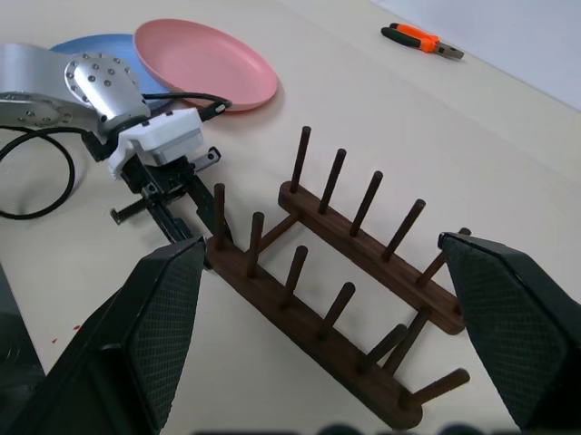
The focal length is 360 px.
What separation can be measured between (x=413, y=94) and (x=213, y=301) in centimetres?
43.2

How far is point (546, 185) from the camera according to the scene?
1.449 feet

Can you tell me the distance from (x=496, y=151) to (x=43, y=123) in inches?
19.90

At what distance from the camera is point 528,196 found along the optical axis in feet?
1.396

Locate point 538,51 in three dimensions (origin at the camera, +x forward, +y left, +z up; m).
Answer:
(0.588, -0.419, 0.277)

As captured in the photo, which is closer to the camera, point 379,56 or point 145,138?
point 145,138

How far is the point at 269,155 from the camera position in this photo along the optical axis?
40.6 centimetres

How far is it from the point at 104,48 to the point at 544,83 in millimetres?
693

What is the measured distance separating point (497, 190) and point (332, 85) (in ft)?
0.865

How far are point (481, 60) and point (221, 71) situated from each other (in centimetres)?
47.4

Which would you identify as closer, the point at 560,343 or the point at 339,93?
the point at 560,343

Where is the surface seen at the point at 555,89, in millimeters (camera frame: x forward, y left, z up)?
(589, -447, 214)

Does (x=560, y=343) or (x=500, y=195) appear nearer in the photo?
(x=560, y=343)

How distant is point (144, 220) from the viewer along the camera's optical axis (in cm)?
33.2

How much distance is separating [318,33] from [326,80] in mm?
149

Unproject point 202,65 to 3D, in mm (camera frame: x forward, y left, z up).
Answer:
(508, 118, 217)

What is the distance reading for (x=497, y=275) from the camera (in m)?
0.078

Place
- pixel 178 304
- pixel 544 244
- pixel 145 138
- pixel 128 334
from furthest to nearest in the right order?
pixel 544 244 > pixel 145 138 > pixel 178 304 > pixel 128 334

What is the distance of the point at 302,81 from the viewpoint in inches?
20.48

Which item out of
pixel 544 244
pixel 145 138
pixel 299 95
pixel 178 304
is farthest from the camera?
pixel 299 95

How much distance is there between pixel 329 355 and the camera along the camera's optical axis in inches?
10.74

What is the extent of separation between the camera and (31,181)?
34.2 centimetres

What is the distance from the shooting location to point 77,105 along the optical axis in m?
0.269
